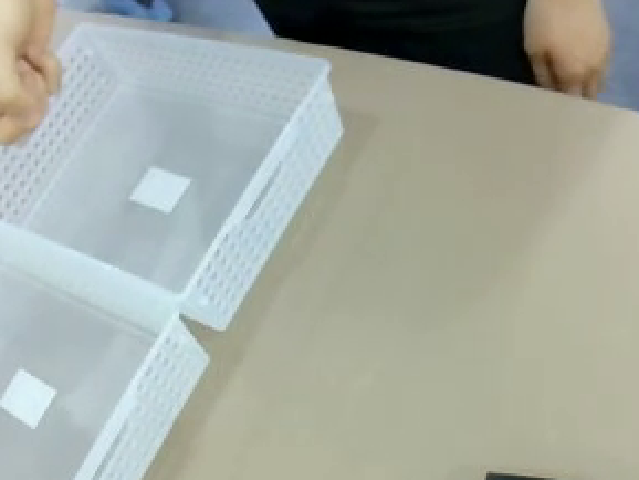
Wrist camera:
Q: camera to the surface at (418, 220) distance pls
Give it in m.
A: 0.58 m
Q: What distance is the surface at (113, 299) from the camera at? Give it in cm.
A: 60 cm
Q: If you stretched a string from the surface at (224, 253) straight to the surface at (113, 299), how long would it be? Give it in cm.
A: 11 cm
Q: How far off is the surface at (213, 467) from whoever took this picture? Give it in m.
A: 0.53 m
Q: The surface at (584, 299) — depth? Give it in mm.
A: 505 mm
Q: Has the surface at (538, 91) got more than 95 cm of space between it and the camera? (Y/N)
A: N
